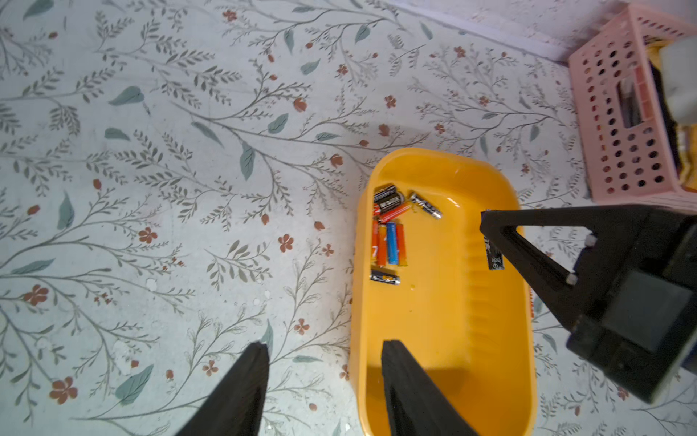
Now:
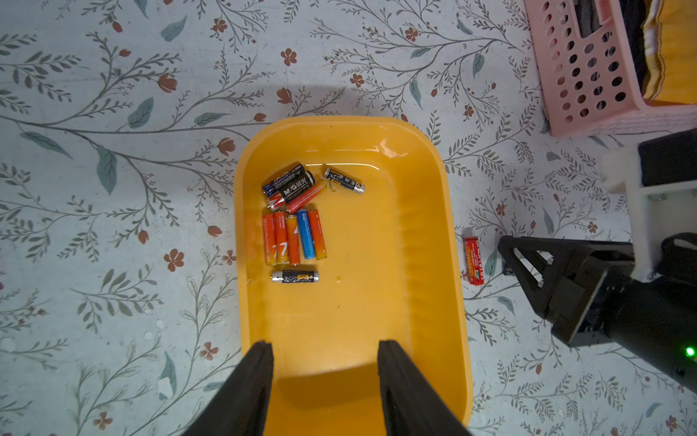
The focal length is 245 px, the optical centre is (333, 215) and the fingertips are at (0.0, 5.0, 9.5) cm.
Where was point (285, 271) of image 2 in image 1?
[373, 270]
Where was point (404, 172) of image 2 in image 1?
[475, 208]
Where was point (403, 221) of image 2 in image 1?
[470, 249]
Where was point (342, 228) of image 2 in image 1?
[420, 244]
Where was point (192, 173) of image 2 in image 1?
[309, 176]
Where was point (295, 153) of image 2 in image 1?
[394, 175]
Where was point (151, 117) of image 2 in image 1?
[285, 127]
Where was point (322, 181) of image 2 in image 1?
[408, 202]
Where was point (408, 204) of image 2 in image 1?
[474, 235]
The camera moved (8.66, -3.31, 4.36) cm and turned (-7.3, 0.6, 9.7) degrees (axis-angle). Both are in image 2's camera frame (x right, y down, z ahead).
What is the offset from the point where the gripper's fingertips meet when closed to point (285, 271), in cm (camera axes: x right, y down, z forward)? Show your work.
In image 1: (373, 270)
Lens distortion: small
With the camera's turn undone = (373, 270) rotated by (7.3, -0.6, -9.7) degrees = (376, 231)
Shift in x = 376 - 285 = 91 px
Pixels from centre = 376 - 333 = 43 px
Depth = (focal length · move right - pixels from centre · move ahead) / shift = (245 · 8.66 - 43 · 4.36) / 91 = (2121.7 - 187.48) / 91 = 1934.22 / 91 = 21.3 cm
Right of the camera ≈ -4.2 cm
Down from the camera ≈ 4.5 cm
Offset = (right, down, depth) - fingertips = (-4.2, 4.5, 21.3) - (0.0, 5.0, 9.5) = (-4.2, -0.5, 11.8) cm
If I closed now, would that point be between the fingertips? no
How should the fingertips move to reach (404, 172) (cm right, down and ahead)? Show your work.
In image 1: (475, 208)
Lens distortion: small
With the camera's turn undone = (475, 208) rotated by (7.3, -0.6, -9.7) degrees = (468, 153)
Shift in x = 468 - 404 = 64 px
Pixels from centre = 468 - 333 = 135 px
Depth = (focal length · move right - pixels from centre · move ahead) / shift = (245 · 8.66 - 135 · 4.36) / 64 = (2121.7 - 588.6) / 64 = 1533.1 / 64 = 24.0 cm
Right of the camera ≈ 6.9 cm
Down from the camera ≈ -4.0 cm
Offset = (right, down, depth) - fingertips = (6.9, -4.0, 24.0) - (0.0, 5.0, 9.5) = (6.9, -9.0, 14.5) cm
If I closed now, would that point be between the fingertips? no
